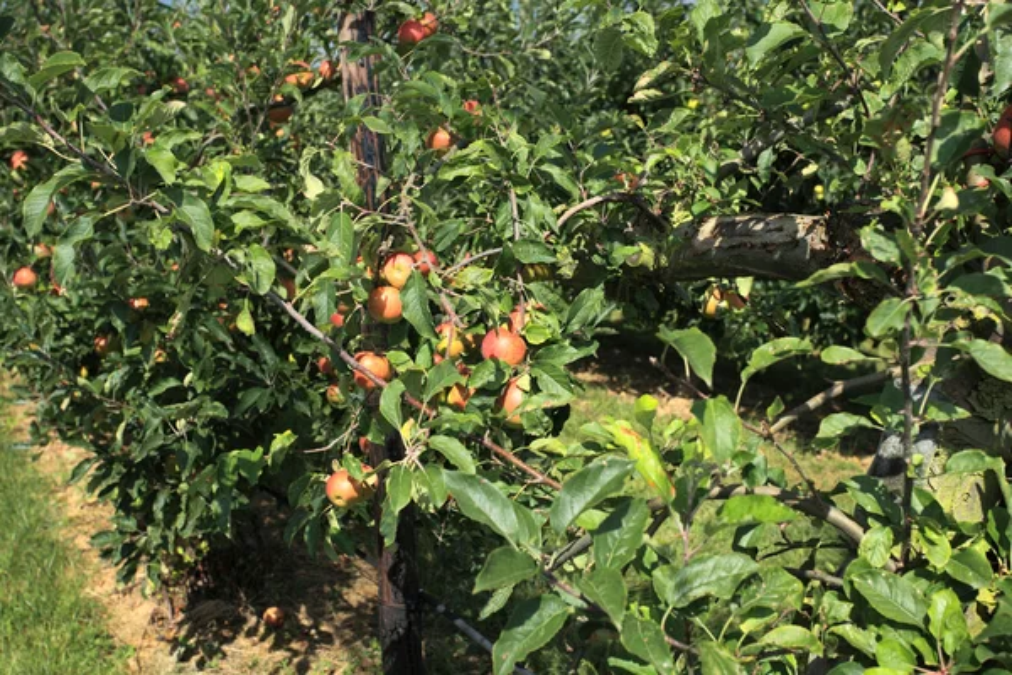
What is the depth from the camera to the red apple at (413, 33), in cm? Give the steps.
Edge pixels: (397, 32), (428, 32)
Actual size parallel to the image plane ≈ 8.1 cm
Apparent size = 428 - 397 = 31 px
Focal length ≈ 820 px
Depth = focal length · actual size / apparent size = 820 · 8.1 / 31 = 214.3 cm
